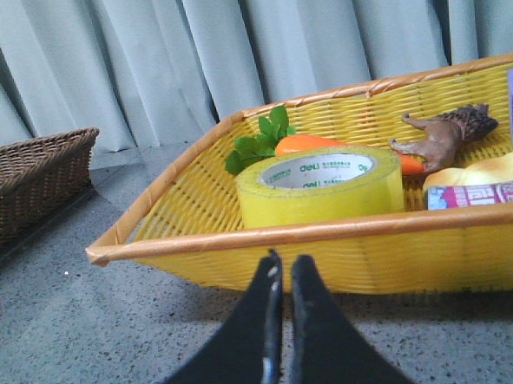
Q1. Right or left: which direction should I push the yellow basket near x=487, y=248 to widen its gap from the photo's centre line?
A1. Right

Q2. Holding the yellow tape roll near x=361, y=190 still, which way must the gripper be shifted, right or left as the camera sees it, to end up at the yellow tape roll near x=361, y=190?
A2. Right

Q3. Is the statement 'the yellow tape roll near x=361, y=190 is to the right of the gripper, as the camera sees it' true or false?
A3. True

